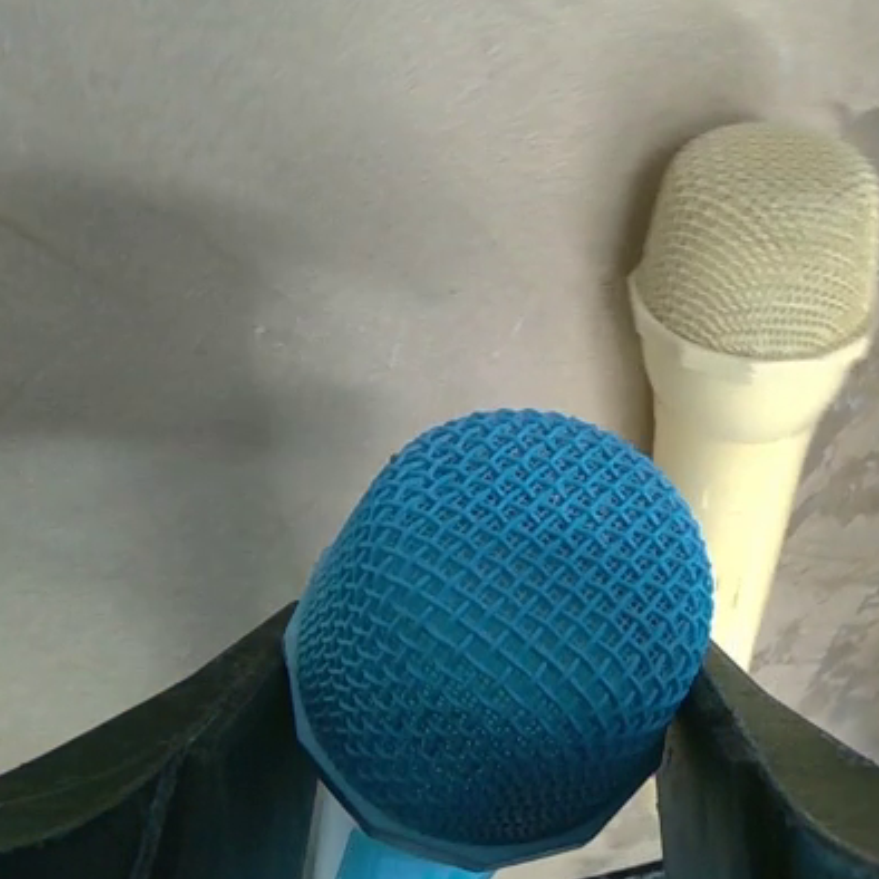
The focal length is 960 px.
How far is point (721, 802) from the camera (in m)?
0.085
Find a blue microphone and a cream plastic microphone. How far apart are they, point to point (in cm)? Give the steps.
Blue microphone: at (498, 630), depth ≈ 9.6 cm
Cream plastic microphone: at (755, 277), depth ≈ 17.3 cm
Offset in the image plane ≈ 6.6 cm
Depth offset = 17.3 − 9.6 = 7.7 cm
Distance = √(offset in the image plane² + depth offset²) = √(6.6² + 7.7²) = 10.1 cm
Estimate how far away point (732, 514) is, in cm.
21.8
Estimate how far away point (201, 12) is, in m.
0.132
